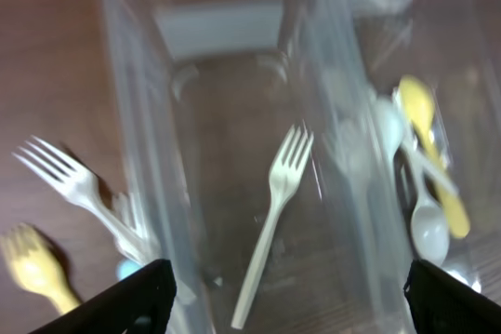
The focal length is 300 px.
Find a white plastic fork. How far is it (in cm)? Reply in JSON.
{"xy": [288, 167], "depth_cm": 26.9}
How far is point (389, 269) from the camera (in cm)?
27.3
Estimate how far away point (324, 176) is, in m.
0.27
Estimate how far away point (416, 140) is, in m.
0.29
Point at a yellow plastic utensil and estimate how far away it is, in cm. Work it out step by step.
Location: (32, 263)
Edges: (14, 228), (53, 305)
Apparent span = √((53 - 14)² + (305 - 228)²) = 86 px
Real span ≈ 6.6 cm
Depth = focal length · real span / apparent span = 300 · 6.6 / 86 = 23.0 cm
